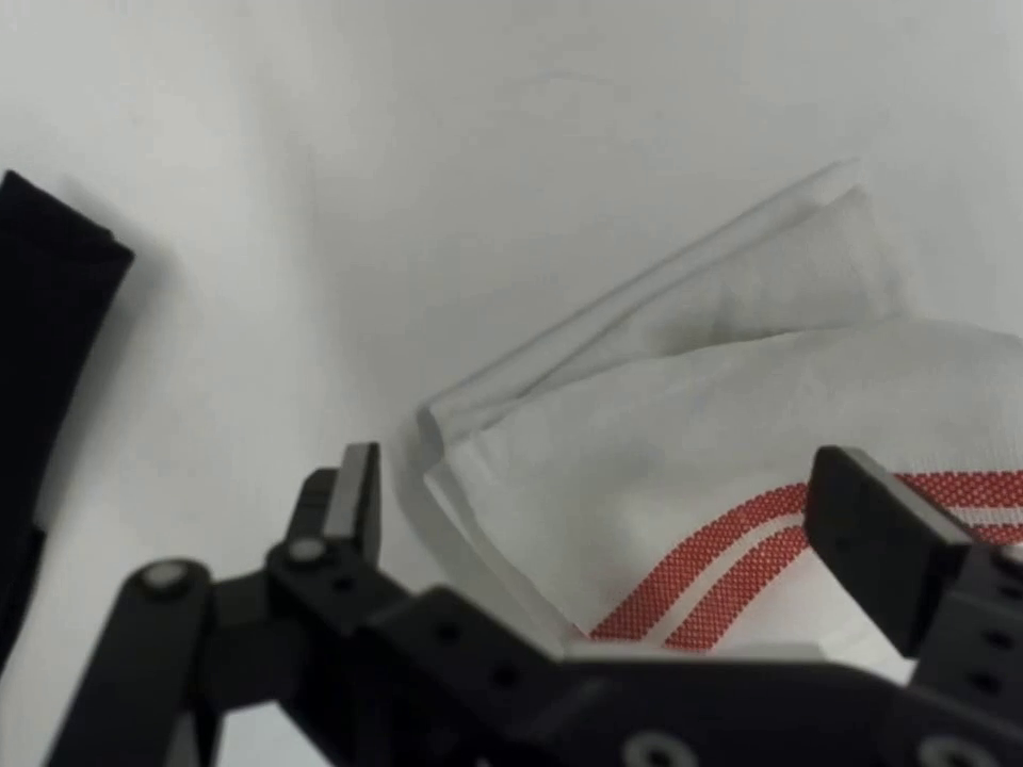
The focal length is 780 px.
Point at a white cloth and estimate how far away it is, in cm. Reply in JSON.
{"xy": [630, 438], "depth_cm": 21.0}
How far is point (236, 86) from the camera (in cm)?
22.1
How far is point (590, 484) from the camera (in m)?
0.21
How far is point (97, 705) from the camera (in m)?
0.09
